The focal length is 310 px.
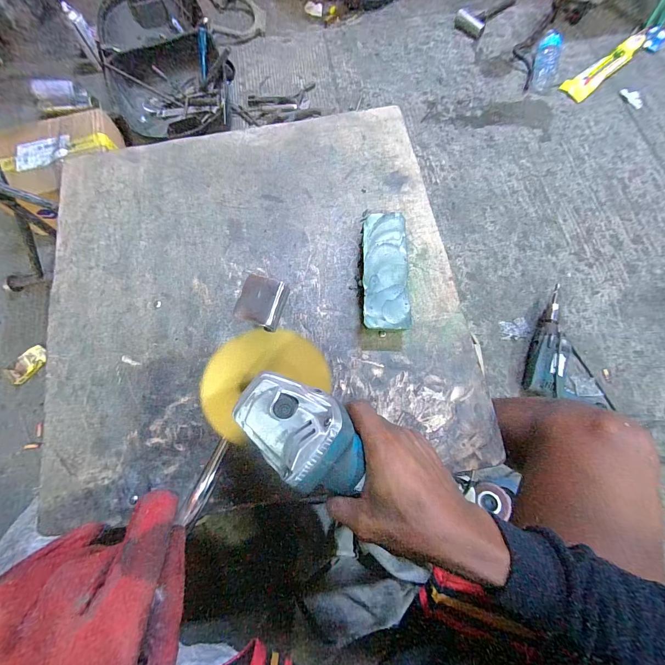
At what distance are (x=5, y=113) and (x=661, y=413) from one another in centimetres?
263.4

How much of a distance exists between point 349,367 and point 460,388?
0.152 meters

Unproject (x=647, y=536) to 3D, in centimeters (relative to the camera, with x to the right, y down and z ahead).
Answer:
(28.4, 18.4, 28.0)

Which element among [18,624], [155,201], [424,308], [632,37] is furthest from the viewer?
[632,37]

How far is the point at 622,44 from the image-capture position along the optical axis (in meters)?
1.278

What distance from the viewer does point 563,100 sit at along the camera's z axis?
1188 mm

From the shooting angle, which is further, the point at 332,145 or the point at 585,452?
the point at 332,145

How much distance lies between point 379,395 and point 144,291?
1.251ft

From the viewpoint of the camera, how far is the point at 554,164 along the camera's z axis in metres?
1.083

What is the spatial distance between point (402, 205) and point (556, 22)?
1.641m

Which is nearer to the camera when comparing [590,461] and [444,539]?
[444,539]

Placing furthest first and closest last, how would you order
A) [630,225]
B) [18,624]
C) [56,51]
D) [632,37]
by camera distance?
[56,51] → [632,37] → [630,225] → [18,624]

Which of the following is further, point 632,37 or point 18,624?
point 632,37

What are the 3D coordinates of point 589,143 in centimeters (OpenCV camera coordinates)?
(93.5, -68.8, 112.8)

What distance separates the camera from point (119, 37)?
124.4 centimetres

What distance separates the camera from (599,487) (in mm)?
304

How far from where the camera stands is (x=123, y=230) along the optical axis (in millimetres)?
503

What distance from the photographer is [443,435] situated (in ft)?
1.332

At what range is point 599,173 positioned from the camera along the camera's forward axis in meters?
1.077

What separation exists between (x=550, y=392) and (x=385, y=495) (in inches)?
29.40

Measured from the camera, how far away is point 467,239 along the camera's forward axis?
3.226 feet

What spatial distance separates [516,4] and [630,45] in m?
0.505

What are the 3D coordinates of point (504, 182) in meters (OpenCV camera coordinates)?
(0.584, -0.508, 1.052)
